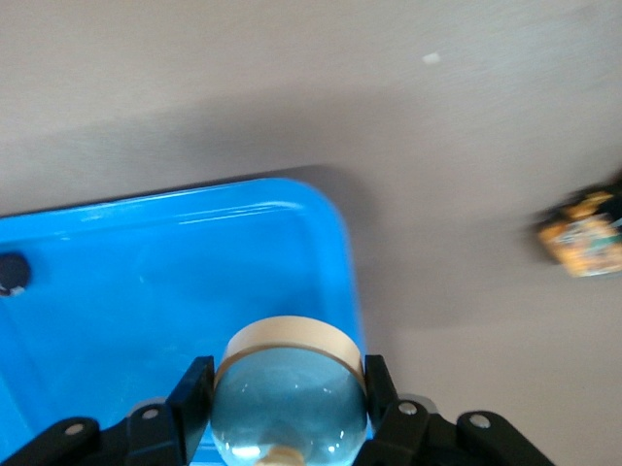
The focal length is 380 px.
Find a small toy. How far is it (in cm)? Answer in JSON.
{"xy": [583, 233], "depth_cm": 18.4}
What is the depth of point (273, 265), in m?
0.240
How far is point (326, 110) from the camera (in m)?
0.208
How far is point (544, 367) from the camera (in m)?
0.244
